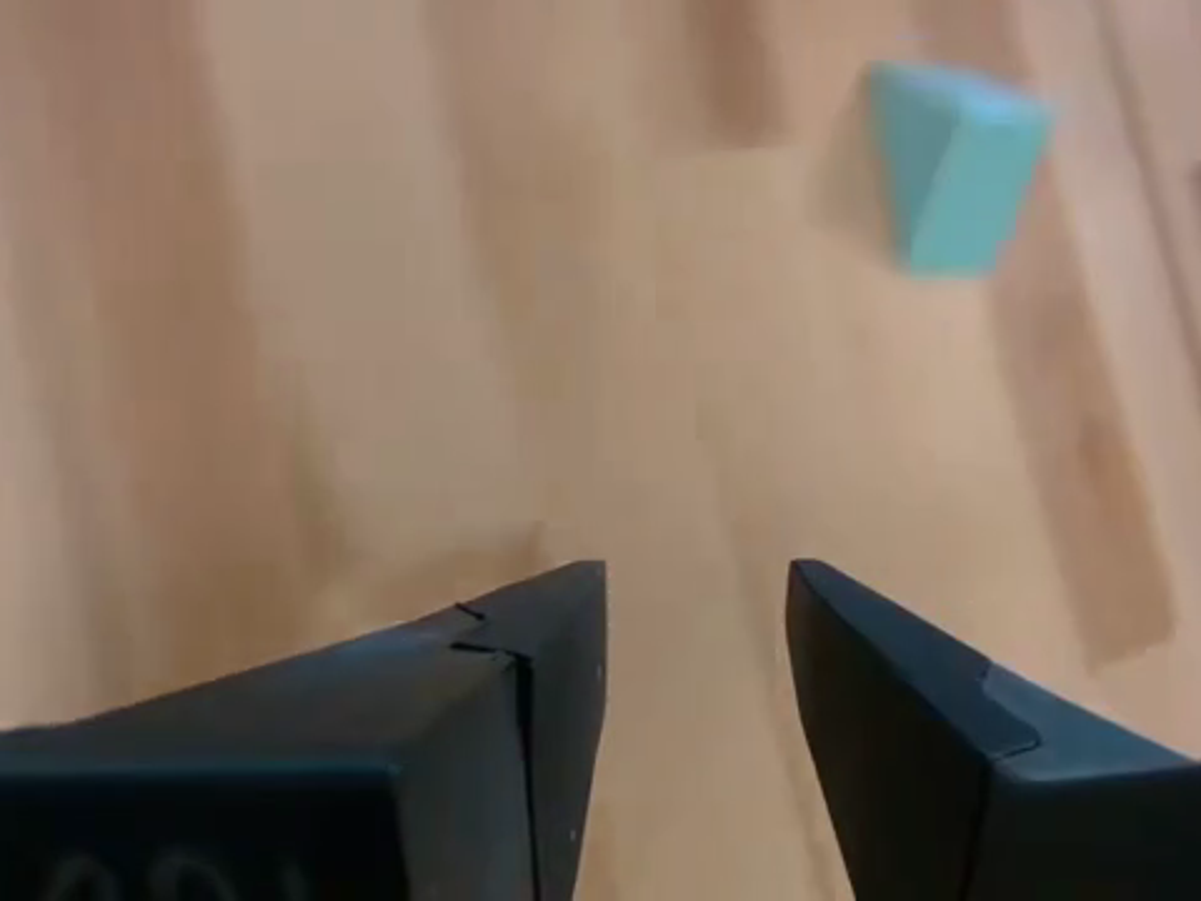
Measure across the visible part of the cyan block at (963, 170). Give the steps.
True span: about 3.9 cm
Edges: (879, 170), (1034, 170)
Span in the image = 1034 - 879 = 155 px
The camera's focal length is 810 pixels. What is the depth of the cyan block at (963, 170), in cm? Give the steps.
Depth = focal length * true span / span in the image = 810 * 3.9 / 155 = 20.4 cm
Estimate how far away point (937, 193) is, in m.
0.203
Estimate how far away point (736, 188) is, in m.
0.196
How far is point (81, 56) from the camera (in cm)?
14.9
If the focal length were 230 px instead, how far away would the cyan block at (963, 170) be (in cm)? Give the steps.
Depth = focal length * true span / span in the image = 230 * 3.9 / 155 = 5.8 cm
